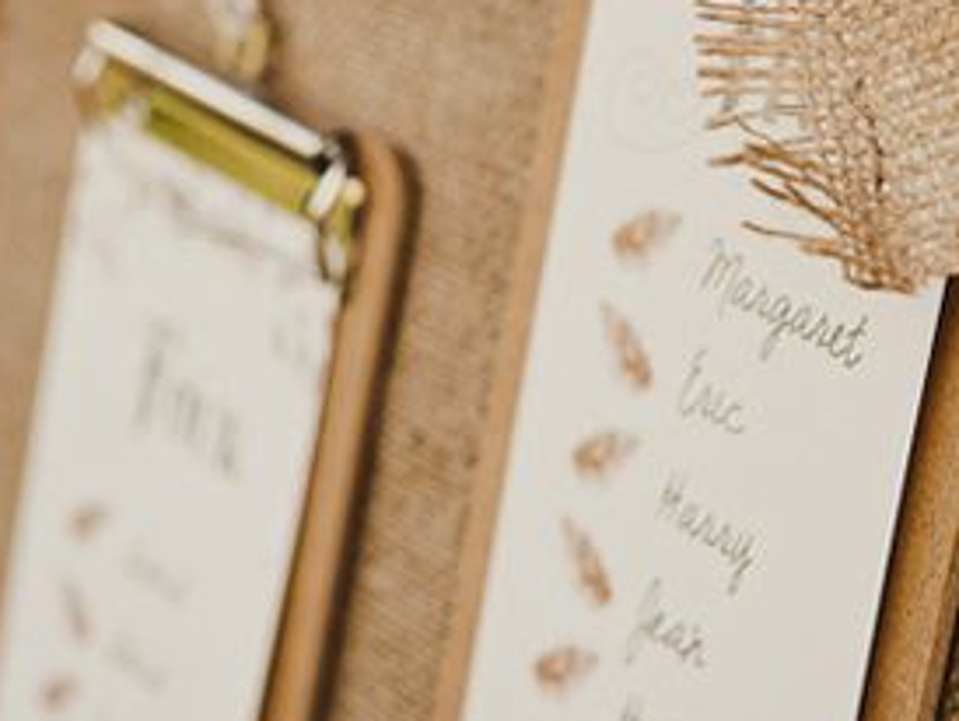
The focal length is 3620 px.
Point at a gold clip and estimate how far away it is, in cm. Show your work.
Location: (229, 134)
Edges: (89, 43), (358, 222)
Size in the image = √((358 - 89)² + (222 - 43)²) = 323 px
Actual size ≈ 4.8 cm
Distance from the camera = focal length × actual size / size in the image = 3620 × 4.8 / 323 = 53.8 cm
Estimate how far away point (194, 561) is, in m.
0.547
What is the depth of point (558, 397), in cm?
49.5
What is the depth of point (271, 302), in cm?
53.4
